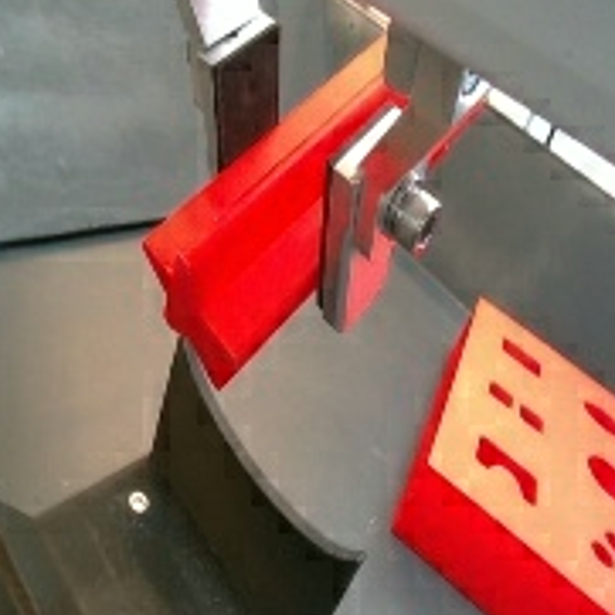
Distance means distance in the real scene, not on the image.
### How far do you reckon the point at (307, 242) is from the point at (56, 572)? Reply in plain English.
It comes to 17.4 centimeters.

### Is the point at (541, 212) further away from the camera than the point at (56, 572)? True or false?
true

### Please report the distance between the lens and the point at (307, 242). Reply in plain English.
Maybe 13.7 centimeters.

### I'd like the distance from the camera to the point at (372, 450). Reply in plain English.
Depth: 38.5 centimeters.

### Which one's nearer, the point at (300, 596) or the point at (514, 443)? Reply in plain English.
The point at (300, 596), I think.

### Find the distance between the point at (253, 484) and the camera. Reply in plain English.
I'd estimate 24.3 centimeters.

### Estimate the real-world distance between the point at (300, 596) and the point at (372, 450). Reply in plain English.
Looks like 16.0 centimeters.

